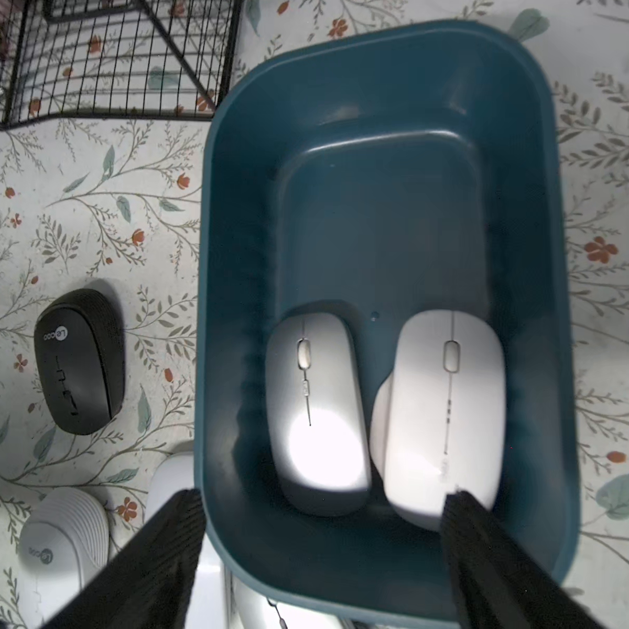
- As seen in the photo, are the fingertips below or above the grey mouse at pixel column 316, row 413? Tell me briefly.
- The fingertips appear below the grey mouse at pixel column 316, row 413 in the photo.
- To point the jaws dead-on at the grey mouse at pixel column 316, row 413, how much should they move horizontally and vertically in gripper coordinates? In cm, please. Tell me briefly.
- Go 0.7 cm left and 5.2 cm down.
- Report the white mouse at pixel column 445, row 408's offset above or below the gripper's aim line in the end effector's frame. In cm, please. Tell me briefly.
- It's 3.8 cm down in the gripper's frame.
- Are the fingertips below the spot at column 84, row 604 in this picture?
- No.
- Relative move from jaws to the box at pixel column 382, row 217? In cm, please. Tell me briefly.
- That's 3.4 cm right, 3.5 cm up and 16.3 cm forward.
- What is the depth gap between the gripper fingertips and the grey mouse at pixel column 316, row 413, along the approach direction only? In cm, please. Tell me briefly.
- Close to 9.2 cm.
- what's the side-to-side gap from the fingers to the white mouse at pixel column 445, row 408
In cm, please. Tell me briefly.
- 6.1 cm right, roughly.
